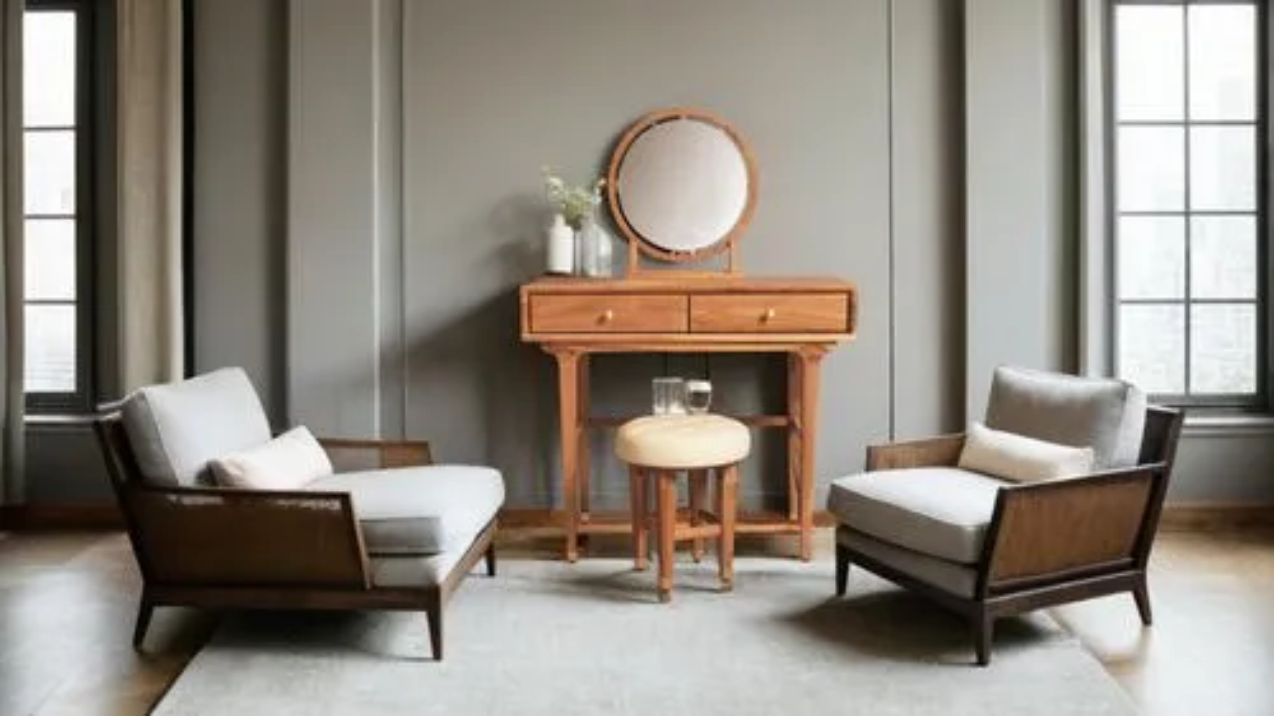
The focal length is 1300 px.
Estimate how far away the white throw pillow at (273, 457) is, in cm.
383.8
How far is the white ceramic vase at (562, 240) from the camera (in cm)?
496.9
